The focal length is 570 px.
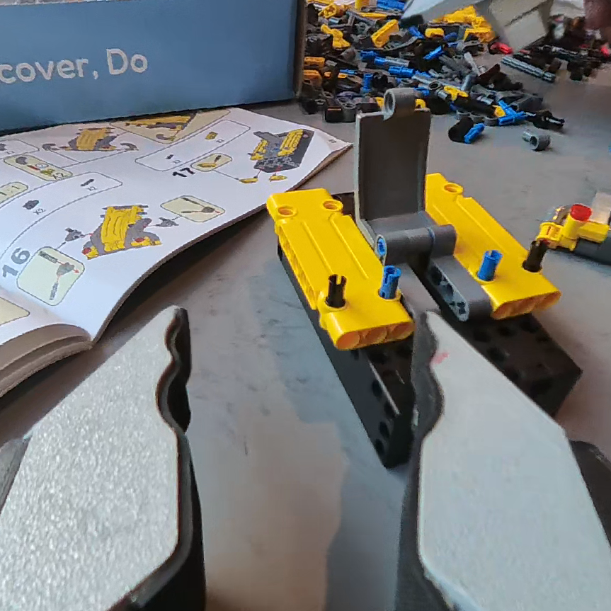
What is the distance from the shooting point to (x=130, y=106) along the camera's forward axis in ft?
1.023

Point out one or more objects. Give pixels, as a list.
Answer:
- black-and-yellow brick assembly [411,270]

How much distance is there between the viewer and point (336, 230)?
18.8 cm

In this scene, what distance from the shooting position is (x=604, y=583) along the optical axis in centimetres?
6.6

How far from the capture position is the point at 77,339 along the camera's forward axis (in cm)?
18.1

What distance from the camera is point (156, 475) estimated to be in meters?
0.082

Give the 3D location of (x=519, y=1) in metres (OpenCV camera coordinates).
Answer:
(0.115, -0.160, 0.329)

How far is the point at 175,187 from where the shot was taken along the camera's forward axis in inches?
10.05

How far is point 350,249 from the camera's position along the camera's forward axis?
0.591ft

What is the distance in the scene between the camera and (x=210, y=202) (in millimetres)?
247
